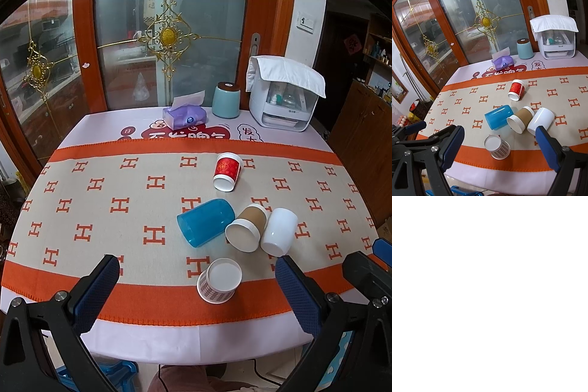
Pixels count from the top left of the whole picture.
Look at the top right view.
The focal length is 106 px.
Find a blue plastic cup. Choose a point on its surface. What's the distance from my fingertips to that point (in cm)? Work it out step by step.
Where the fingertips would meet: pixel (500, 127), depth: about 12.9 cm
Blue plastic cup: pixel (498, 116), depth: about 38.1 cm
Ahead = object depth - fingertip depth = 38.1 - 12.9 = 25.2 cm
Right of the fingertips: about -0.5 cm
Down from the fingertips: about 3.3 cm
Straight-line distance = sqrt(ahead^2 + right^2 + down^2) = sqrt(25.2^2 + (-0.5)^2 + 3.3^2) = 25.4 cm
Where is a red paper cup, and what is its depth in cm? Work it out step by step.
Pixel: (516, 90)
Opposite edges: (511, 100), (521, 80)
Size in pixels = sqrt((521 - 511)^2 + (100 - 80)^2) = 22 px
Real size: about 9.7 cm
Distance from the camera = focal length * real size / size in pixels = 106 * 9.7 / 22 = 46.7 cm
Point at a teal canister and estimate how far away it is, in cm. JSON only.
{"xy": [524, 48], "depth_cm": 64.7}
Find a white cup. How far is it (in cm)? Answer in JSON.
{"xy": [541, 121], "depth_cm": 31.6}
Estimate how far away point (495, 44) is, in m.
0.804
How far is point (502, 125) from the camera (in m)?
0.408
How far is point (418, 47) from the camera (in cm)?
88.6
